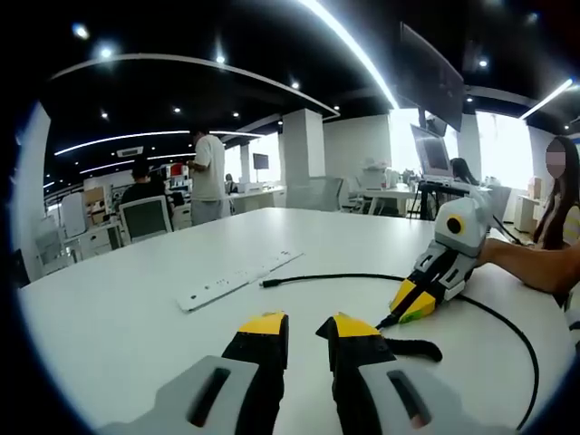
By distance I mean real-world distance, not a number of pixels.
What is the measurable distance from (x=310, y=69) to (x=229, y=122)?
2.734 meters

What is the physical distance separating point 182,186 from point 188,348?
7.089 metres

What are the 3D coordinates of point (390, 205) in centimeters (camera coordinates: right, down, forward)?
(117.0, -26.1, 246.9)

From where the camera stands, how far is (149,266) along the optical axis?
0.352 metres

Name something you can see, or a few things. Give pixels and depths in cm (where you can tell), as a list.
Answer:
- white table (118, 317)
- long white power strip (236, 281): 31.2 cm
- strap (412, 348): 14.0 cm
- thin black charging cable (335, 276)

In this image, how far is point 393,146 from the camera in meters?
3.837

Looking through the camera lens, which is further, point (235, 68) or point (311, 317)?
point (235, 68)

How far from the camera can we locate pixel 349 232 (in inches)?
22.10

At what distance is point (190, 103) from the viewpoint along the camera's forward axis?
2.730m

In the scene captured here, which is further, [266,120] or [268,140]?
[268,140]

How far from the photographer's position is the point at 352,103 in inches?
147.72

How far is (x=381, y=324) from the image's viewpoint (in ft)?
0.606

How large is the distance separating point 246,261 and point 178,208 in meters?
1.843

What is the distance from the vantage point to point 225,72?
82.95 inches

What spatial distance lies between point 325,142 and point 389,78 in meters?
2.630

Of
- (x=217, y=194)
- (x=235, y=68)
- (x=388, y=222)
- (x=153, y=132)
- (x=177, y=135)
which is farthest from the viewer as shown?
(x=177, y=135)

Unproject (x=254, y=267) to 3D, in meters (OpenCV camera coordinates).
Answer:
(-0.103, 0.087, 0.367)

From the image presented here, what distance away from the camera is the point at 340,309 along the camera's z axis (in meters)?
0.234
